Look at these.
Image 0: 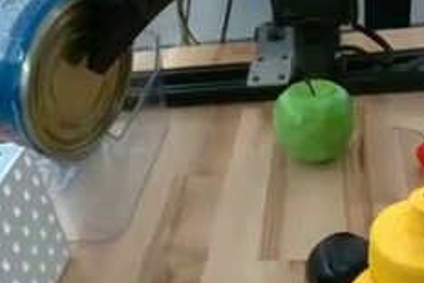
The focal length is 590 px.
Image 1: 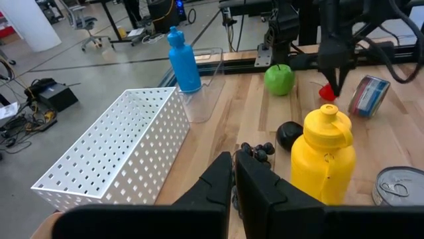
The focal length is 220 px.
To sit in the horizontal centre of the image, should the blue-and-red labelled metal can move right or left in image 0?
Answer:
Right.
